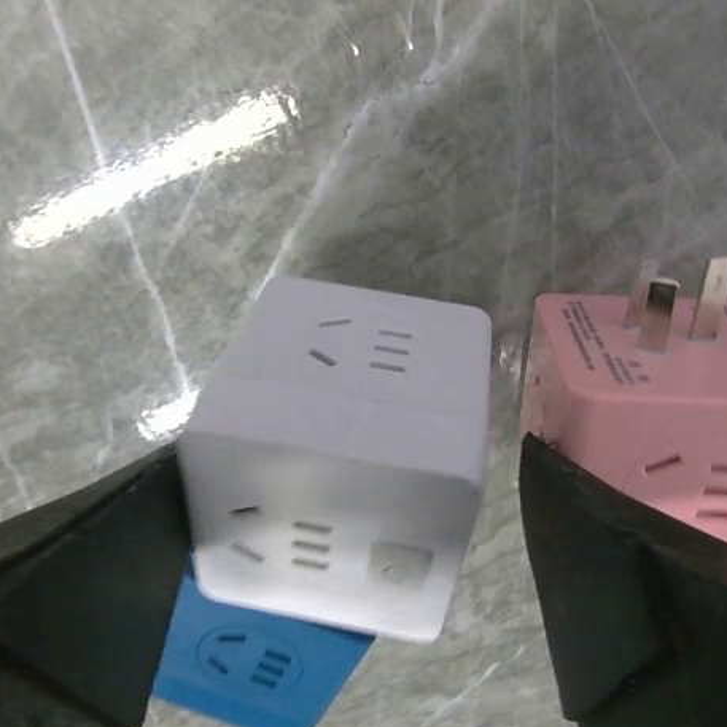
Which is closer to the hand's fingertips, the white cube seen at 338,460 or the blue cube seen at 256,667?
the white cube

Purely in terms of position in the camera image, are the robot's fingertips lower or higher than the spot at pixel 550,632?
higher

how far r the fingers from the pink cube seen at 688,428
approx. 7.3 cm

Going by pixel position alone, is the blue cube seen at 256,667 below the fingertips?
yes

